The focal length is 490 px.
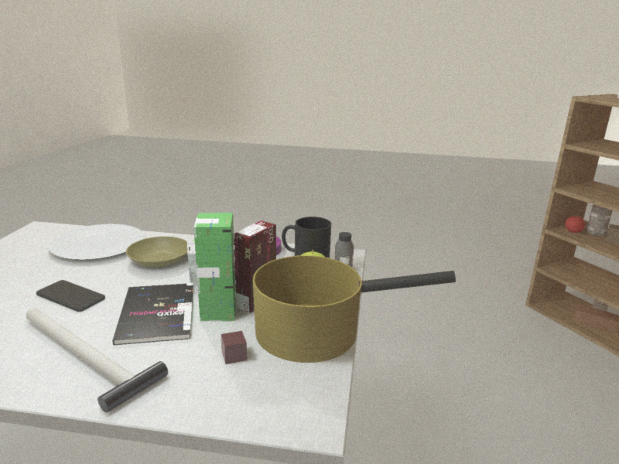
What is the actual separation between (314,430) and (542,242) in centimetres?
196.1

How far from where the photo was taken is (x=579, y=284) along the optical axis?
2.230m

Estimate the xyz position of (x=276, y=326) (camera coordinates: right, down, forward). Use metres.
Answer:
(-0.057, 0.163, 0.852)

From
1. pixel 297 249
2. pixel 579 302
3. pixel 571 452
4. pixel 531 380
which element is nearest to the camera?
pixel 297 249

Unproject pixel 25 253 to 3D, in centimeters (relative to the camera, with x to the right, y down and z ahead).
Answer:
(-71.1, 5.3, 123.9)

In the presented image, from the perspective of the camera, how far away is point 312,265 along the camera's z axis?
100.7cm

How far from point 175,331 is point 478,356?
1.536m

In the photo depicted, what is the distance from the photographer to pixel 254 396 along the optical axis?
2.570 feet

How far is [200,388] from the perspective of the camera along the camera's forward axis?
797 mm

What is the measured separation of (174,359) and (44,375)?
0.207 metres

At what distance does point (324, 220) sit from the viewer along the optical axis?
1227mm

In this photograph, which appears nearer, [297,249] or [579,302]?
[297,249]

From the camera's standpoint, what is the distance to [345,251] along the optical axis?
1.159 m

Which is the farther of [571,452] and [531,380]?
[531,380]

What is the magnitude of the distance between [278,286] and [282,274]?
0.089 feet

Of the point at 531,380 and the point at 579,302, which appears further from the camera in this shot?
the point at 579,302

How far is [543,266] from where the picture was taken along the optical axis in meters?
2.398

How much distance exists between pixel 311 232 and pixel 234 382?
44.5cm

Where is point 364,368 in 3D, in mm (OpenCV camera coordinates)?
(222, 547, 1982)

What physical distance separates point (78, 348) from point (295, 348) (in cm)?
37.2

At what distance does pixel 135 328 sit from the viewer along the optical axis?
92.9 cm

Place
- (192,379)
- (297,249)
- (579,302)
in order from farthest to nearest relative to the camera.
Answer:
(579,302)
(297,249)
(192,379)

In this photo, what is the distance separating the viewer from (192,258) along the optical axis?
107.9 cm
